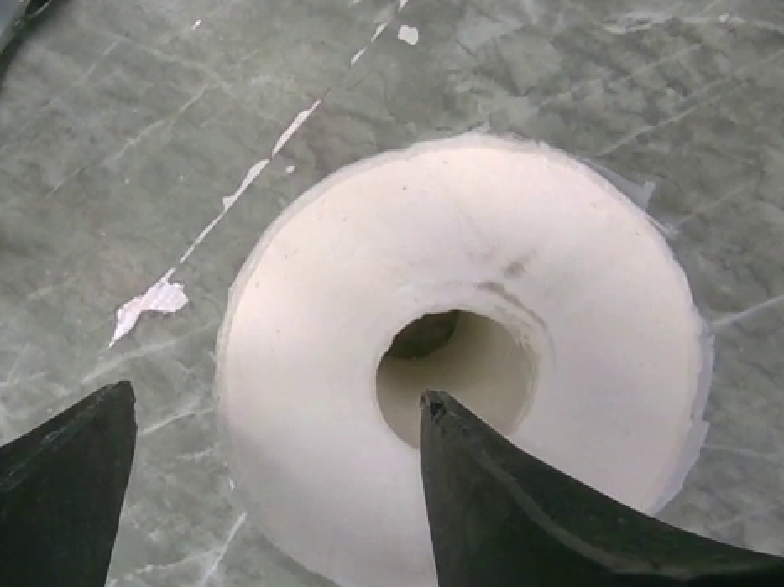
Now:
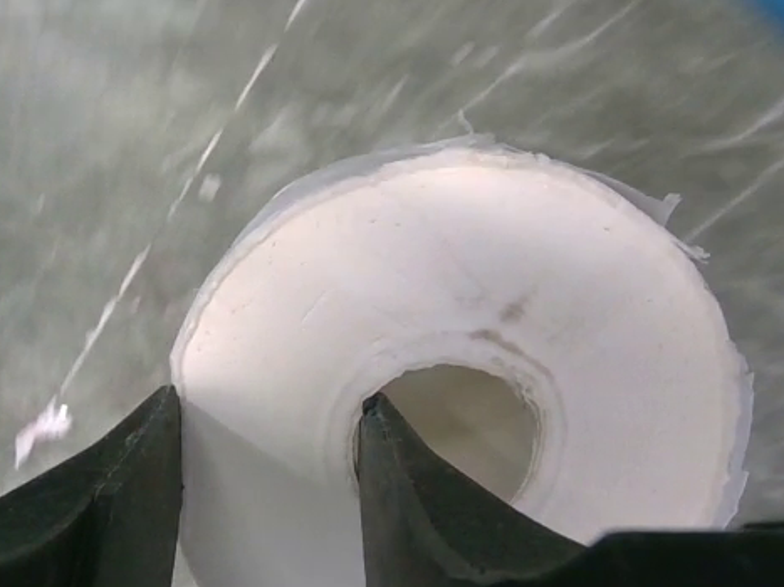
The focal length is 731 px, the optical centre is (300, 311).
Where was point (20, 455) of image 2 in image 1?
[120, 331]
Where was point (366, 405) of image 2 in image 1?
moved
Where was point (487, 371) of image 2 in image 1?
moved
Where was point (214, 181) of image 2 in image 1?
[411, 33]
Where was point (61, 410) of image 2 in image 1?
[175, 286]
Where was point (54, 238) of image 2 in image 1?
[205, 72]
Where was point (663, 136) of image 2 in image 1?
out of view
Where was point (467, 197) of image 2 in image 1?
moved
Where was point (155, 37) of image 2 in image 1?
out of view
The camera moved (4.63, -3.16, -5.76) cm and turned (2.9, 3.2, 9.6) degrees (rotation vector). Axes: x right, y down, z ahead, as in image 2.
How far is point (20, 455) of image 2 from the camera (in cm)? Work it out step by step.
Same point in image 1: (120, 331)
Lens distortion: small
Without the rotation = (120, 331) rotated by (-2.9, -3.2, -9.6) degrees = (85, 402)
Shift in x = 85 - 20 = 65 px
Pixels from centre = 85 - 300 = -215 px
Depth = (focal length * move right - pixels from centre * move ahead) / shift = (731 * 4.63 - (-215) * (-5.76)) / 65 = (3384.53 - 1238.4) / 65 = 2146.13 / 65 = 33.0 cm
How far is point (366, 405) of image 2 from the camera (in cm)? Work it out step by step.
Same point in image 1: it moved, so can't triangulate
Estimated depth ~ 13.2 cm
